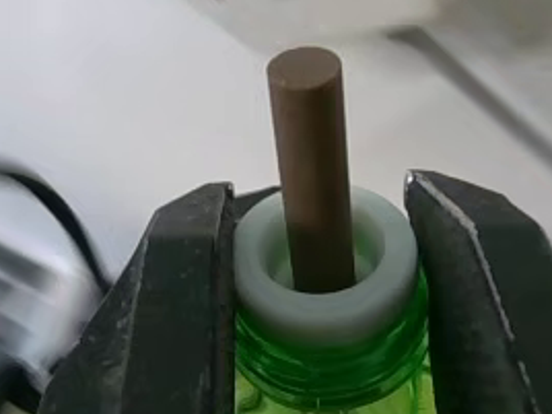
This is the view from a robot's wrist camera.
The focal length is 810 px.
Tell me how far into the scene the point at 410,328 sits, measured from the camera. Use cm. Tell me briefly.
The point at 410,328 lies at roughly 8.8 centimeters from the camera.

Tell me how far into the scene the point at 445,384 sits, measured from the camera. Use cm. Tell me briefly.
The point at 445,384 lies at roughly 8.6 centimeters from the camera.

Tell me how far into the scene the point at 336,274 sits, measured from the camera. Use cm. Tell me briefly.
The point at 336,274 lies at roughly 9.0 centimeters from the camera.

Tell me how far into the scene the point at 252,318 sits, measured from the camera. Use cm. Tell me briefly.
The point at 252,318 lies at roughly 8.7 centimeters from the camera.

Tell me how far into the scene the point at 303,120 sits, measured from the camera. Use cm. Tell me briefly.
The point at 303,120 lies at roughly 7.8 centimeters from the camera.

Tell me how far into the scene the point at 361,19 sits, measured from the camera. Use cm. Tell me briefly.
The point at 361,19 lies at roughly 20.5 centimeters from the camera.

